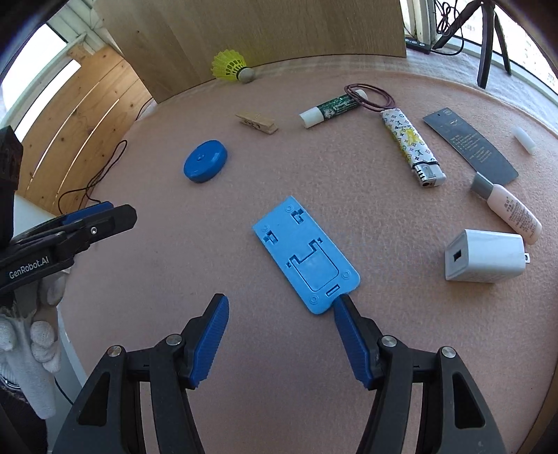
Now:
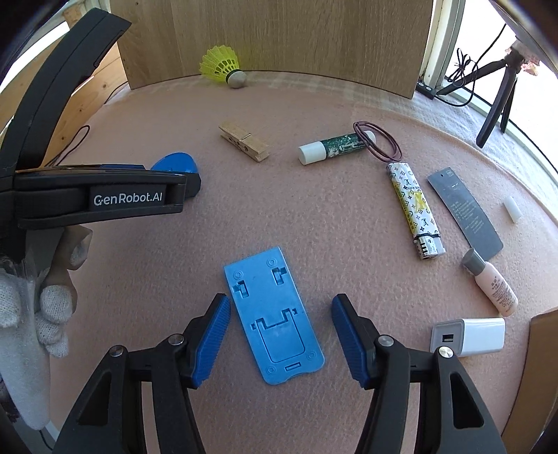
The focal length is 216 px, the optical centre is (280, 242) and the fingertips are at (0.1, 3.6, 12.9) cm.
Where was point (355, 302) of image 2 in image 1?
[358, 229]
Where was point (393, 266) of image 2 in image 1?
[393, 195]
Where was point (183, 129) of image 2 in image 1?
[208, 123]
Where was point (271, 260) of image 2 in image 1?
[288, 207]
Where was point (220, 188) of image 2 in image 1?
[241, 159]
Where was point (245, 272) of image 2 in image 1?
[270, 223]
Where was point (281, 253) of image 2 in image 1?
[294, 198]
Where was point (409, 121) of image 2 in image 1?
[403, 76]
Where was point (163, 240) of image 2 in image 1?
[199, 207]
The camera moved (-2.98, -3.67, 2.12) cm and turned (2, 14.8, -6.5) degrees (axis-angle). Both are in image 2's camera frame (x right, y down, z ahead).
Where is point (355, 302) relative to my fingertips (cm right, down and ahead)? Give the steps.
In image 1: (358, 229)
Lens distortion: too large to triangulate
Depth: about 12.2 cm
Right of the camera: about 4.6 cm
Down from the camera: about 3.6 cm
Offset = (right, down, depth) - fingertips = (4.6, 3.6, 12.2) - (0.1, 3.6, 12.9) = (4.5, 0.0, -0.7) cm
Would the fingertips close on that exact spot? maybe
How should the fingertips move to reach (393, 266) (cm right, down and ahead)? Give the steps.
In image 1: (393, 195)
Lens distortion: noticeable, but triangulation still works here
Corrected for the turn = (393, 195) rotated by (-2, -14.8, 6.5) degrees = (332, 216)
Shift in x = 332 - 393 = -61 px
Pixels from centre = 332 - 280 = 52 px
Depth = (focal length * move right - pixels from centre * move ahead) / shift = (216 * (-2.98) - 52 * 2.12) / (-61) = (-643.68 - 110.24) / (-61) = -753.92 / (-61) = 12.4 cm
Right of the camera: about 7.3 cm
Down from the camera: about 1.5 cm
Offset = (right, down, depth) - fingertips = (7.3, 1.5, 12.4) - (0.1, 3.6, 12.9) = (7.2, -2.1, -0.5) cm
Would the fingertips close on that exact spot? no
